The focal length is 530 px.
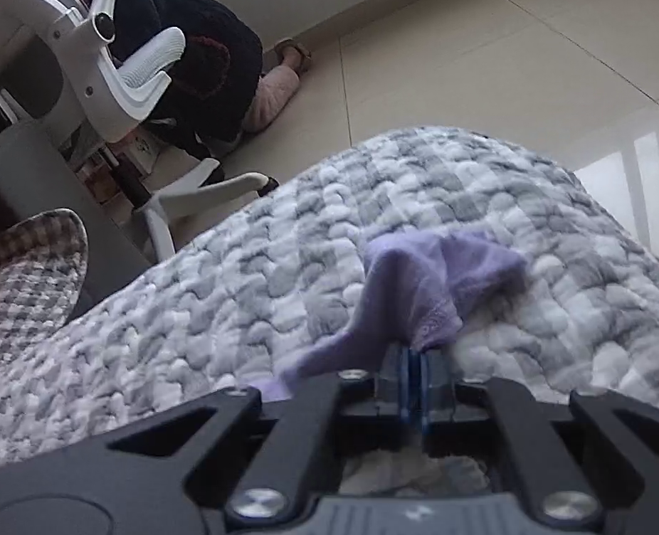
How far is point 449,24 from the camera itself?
1.511 metres

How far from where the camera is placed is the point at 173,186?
1268 mm

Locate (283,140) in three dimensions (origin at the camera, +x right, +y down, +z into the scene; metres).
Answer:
(-0.134, -0.355, 1.463)

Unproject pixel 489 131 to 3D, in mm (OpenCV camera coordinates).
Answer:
(316, -271, 999)

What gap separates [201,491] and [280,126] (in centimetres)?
156.6

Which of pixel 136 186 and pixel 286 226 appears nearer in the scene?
pixel 286 226

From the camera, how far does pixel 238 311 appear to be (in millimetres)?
243

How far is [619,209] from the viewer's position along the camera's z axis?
69.1cm

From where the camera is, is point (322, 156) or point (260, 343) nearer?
point (260, 343)

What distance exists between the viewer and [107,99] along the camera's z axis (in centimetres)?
81.5

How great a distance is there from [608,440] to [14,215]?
80.5 centimetres

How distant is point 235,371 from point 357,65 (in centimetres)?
158.0

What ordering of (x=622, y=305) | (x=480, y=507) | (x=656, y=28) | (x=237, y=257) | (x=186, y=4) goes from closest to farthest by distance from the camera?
(x=480, y=507), (x=622, y=305), (x=237, y=257), (x=656, y=28), (x=186, y=4)

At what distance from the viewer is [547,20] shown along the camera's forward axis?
4.002ft

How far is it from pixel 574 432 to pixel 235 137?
1518 mm

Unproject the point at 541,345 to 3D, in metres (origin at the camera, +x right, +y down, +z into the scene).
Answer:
(0.066, 0.026, 0.157)

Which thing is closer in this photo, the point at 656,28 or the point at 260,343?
the point at 260,343

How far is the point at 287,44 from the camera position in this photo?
1.780 metres

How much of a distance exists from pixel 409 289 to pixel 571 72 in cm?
105.1

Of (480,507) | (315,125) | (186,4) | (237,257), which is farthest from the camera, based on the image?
(315,125)

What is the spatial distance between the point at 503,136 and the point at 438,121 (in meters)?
0.199

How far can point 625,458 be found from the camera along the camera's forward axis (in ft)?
0.196

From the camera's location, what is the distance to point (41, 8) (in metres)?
0.729
